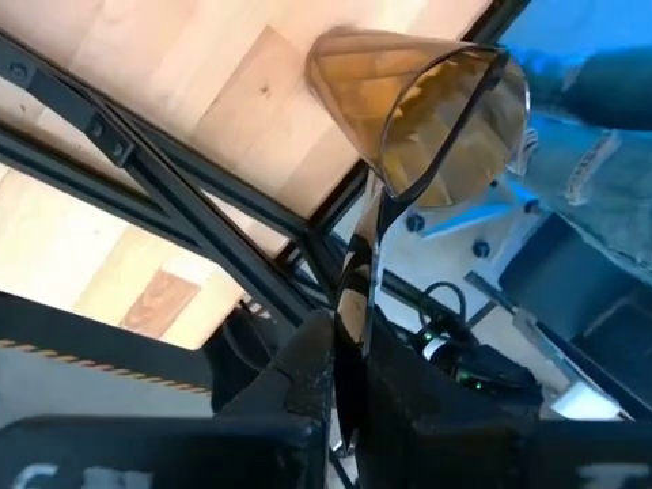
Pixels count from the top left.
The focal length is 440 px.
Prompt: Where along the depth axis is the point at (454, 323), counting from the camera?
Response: 55.5 centimeters.

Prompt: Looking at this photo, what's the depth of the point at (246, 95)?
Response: 34.6 centimeters.

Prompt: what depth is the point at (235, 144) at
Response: 36.6 centimeters.

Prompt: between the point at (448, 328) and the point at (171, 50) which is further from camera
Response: The point at (448, 328).

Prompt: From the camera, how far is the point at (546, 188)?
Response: 86.3 centimeters.

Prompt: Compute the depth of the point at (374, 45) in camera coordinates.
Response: 29.0 centimeters.

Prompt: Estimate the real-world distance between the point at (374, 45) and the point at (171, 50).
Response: 14.2 centimeters.

